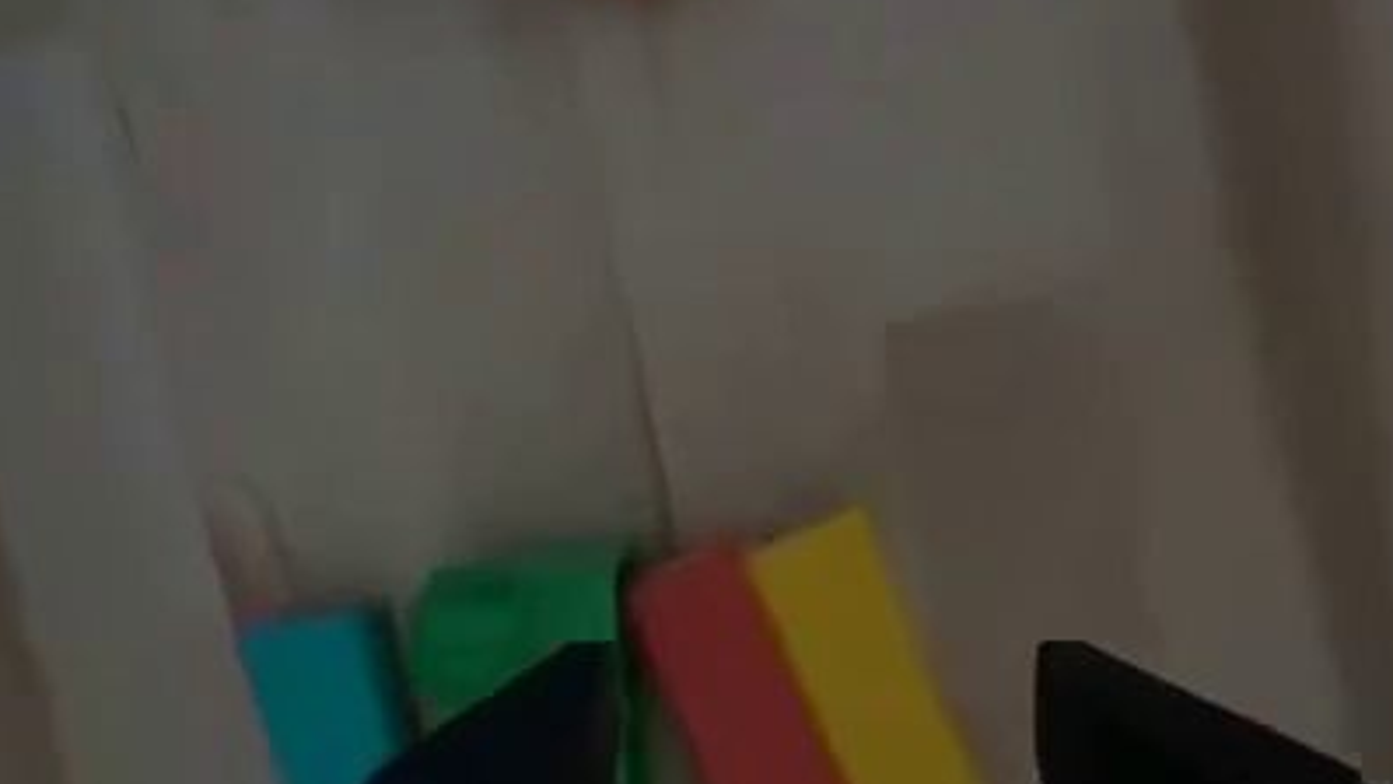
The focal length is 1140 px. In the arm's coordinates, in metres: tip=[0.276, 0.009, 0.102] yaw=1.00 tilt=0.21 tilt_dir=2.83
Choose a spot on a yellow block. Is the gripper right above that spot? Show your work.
Yellow block: at (824, 575)
Spot straight below the gripper: (815, 494)
Gap right in the picture: about 0.003 m
Gap up in the picture: about -0.014 m
Picture right, in the arm's axes = (cos(yaw), sin(yaw)) = (cos(1.00), sin(1.00)) = (0.540, 0.841)
Picture up, in the arm's axes = (-sin(yaw), cos(yaw)) = (-0.841, 0.540)
Move = gap right * picture right + gap up * picture up = 0.003 * (0.540, 0.841) + (-0.014) * (-0.841, 0.540) = (0.013, -0.005) m
Goal = tip + move = (0.276, 0.009) + (0.013, -0.005) = (0.289, 0.004) m
Length of the move = sqrt(0.013^2 + (-0.005)^2) = 0.014 m
Lined up (within 0.02 m)? 0.014 < 0.02, so yes
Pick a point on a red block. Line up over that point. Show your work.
Red block: at (768, 768)
Spot straight below the gripper: (815, 494)
Gap right in the picture: about -0.008 m
Gap up in the picture: about -0.053 m
Picture right, in the arm's axes = (cos(yaw), sin(yaw)) = (cos(1.00), sin(1.00)) = (0.540, 0.841)
Picture up, in the arm's axes = (-sin(yaw), cos(yaw)) = (-0.841, 0.540)
Move = gap right * picture right + gap up * picture up = -0.008 * (0.540, 0.841) + (-0.053) * (-0.841, 0.540) = (0.040, -0.035) m
Goal = tip + move = (0.276, 0.009) + (0.040, -0.035) = (0.316, -0.026) m
Length of the move = sqrt(0.040^2 + (-0.035)^2) = 0.053 m
Lined up before moving (within 0.02 m)? 0.053 >= 0.02, so no
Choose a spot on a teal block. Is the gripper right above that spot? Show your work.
Teal block: at (316, 659)
Spot straight below the gripper: (815, 494)
Gap right in the picture: about -0.094 m
Gap up in the picture: about -0.031 m
Picture right, in the arm's axes = (cos(yaw), sin(yaw)) = (cos(1.00), sin(1.00)) = (0.540, 0.841)
Picture up, in the arm's axes = (-sin(yaw), cos(yaw)) = (-0.841, 0.540)
Move = gap right * picture right + gap up * picture up = -0.094 * (0.540, 0.841) + (-0.031) * (-0.841, 0.540) = (-0.025, -0.096) m
Goal = tip + move = (0.276, 0.009) + (-0.025, -0.096) = (0.251, -0.087) m
Length of the move = sqrt((-0.025)^2 + (-0.096)^2) = 0.099 m
Lined up (within 0.02 m)? 0.099 >= 0.02, so no
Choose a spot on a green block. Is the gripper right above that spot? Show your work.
Green block: at (533, 603)
Spot straight below the gripper: (815, 494)
Gap right in the picture: about -0.050 m
Gap up in the picture: about -0.017 m
Picture right, in the arm's axes = (cos(yaw), sin(yaw)) = (cos(1.00), sin(1.00)) = (0.540, 0.841)
Picture up, in the arm's axes = (-sin(yaw), cos(yaw)) = (-0.841, 0.540)
Move = gap right * picture right + gap up * picture up = -0.050 * (0.540, 0.841) + (-0.017) * (-0.841, 0.540) = (-0.013, -0.051) m
Goal = tip + move = (0.276, 0.009) + (-0.013, -0.051) = (0.263, -0.042) m
Length of the move = sqrt((-0.013)^2 + (-0.051)^2) = 0.053 m
Lined up (within 0.02 m)? 0.053 >= 0.02, so no
